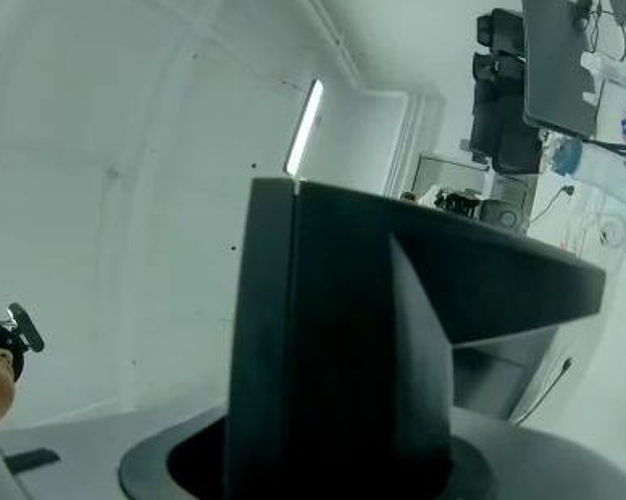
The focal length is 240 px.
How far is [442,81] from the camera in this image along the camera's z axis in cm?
294.2

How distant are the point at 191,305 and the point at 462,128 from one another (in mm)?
4522

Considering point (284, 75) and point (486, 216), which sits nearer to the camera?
point (486, 216)

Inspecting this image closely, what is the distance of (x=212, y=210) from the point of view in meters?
2.608

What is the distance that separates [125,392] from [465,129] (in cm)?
569.6

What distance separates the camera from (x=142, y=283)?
208.7 centimetres

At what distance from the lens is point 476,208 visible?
215.8 cm

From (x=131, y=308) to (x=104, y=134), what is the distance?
63.56 inches

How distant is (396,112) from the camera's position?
136.54 inches

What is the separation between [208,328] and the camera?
2.993 metres

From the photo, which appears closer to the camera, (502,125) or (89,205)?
(502,125)

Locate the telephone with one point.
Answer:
[331,400]

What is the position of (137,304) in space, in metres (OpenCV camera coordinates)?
(-1.763, 0.515, 2.076)

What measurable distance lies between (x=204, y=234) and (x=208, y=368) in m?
2.023

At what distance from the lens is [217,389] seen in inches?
133.30

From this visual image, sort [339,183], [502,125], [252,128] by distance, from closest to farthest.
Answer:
[502,125]
[252,128]
[339,183]

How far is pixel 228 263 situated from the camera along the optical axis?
3.025 m

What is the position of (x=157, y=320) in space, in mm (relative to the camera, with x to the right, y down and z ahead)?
(-1710, 745, 2306)
